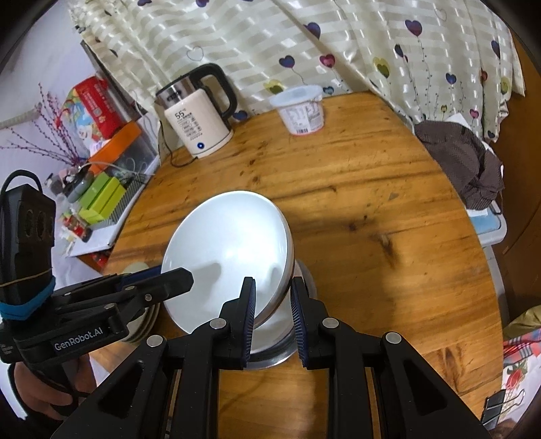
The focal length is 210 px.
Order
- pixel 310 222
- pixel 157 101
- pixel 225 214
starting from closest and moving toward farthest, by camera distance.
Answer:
pixel 225 214 < pixel 310 222 < pixel 157 101

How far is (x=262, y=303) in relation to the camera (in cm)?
14.2

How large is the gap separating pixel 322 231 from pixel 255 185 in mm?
164

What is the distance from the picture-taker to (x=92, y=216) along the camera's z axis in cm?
55.6

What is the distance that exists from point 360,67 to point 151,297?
633 mm

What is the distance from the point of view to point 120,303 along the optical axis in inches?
3.73

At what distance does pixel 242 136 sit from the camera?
52.5cm

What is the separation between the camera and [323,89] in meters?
0.545

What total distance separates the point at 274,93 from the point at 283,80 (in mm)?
55

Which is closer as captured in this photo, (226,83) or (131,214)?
(226,83)

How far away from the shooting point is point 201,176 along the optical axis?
18.60 inches

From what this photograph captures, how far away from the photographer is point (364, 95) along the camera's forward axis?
0.461m

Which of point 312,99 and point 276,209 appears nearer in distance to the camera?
point 276,209

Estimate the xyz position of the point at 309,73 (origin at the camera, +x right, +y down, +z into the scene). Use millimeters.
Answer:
(122, -485, 505)

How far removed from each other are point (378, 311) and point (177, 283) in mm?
185

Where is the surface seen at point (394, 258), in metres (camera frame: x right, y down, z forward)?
(0.138, 0.032, 0.200)

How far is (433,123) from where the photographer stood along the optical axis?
456 millimetres

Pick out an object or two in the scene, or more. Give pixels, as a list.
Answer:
- bin [473,162]
